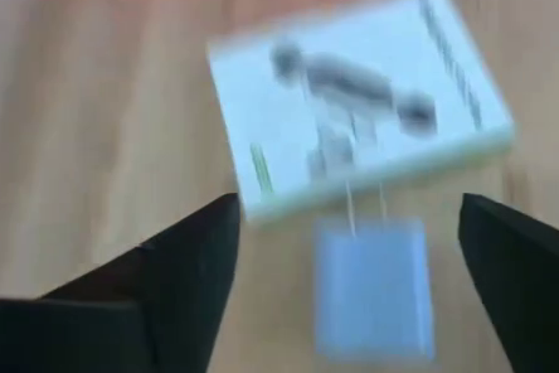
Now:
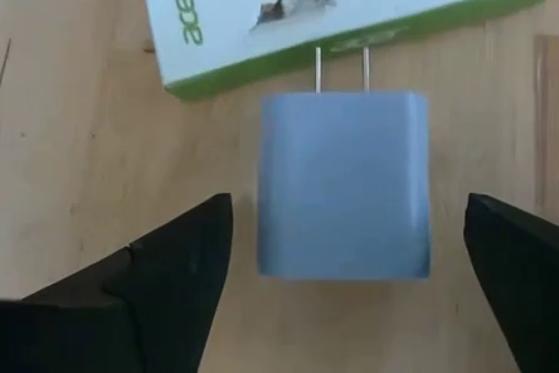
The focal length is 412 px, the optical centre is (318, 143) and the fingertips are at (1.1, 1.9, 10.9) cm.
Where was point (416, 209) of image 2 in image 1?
[421, 310]
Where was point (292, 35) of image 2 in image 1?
[332, 179]
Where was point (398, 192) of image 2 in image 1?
[408, 300]
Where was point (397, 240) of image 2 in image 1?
[409, 329]
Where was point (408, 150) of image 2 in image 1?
[414, 270]
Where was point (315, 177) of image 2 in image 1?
[352, 289]
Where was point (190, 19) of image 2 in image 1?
[262, 169]
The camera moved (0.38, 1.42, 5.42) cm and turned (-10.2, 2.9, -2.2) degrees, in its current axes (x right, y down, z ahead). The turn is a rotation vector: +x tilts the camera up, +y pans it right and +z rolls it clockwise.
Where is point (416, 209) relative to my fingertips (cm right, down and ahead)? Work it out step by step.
Match in image 1: (421, 310)
Lens distortion: small
Without the rotation = (421, 310) rotated by (10.2, -2.9, 2.2) degrees = (390, 231)
Disparity in x = 390 - 416 = -26 px
Pixels from centre = 390 - 318 = 72 px
Depth = (focal length × move right - pixels from centre × move ahead) / disparity = (412 × 0.38 - 72 × 5.42) / (-26) = (156.56 - 390.24) / (-26) = -233.68 / (-26) = 9.0 cm
Right of the camera = (x - centre x) × depth / focal length = (416 - 318) × 9.0 / 412 = 2.1 cm
Down from the camera = (y - centre y) × depth / focal length = (209 - 143) × 9.0 / 412 = 1.4 cm
Offset = (right, down, depth) - fingertips = (2.1, 1.4, 9.0) - (1.1, 1.9, 10.9) = (1.0, -0.5, -1.9) cm
Between the fingers? maybe
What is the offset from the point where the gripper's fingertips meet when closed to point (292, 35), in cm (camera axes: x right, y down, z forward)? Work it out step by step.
Match in image 1: (332, 179)
Lens distortion: small
Without the rotation = (332, 179) rotated by (10.2, -2.9, 2.2) degrees = (311, 106)
Disparity in y = 106 - 35 = 71 px
Pixels from centre = 106 - 143 = -37 px
Depth = (focal length × move down - pixels from centre × move ahead) / disparity = (412 × 1.42 - (-37) × 5.42) / 71 = (585.04 - (-200.54)) / 71 = 785.58 / 71 = 11.1 cm
Right of the camera = (x - centre x) × depth / focal length = (292 - 318) × 11.1 / 412 = -0.7 cm
Down from the camera = (y - centre y) × depth / focal length = (35 - 143) × 11.1 / 412 = -2.9 cm
Offset = (right, down, depth) - fingertips = (-0.7, -2.9, 11.1) - (1.1, 1.9, 10.9) = (-1.8, -4.8, 0.2) cm
Between the fingers? no
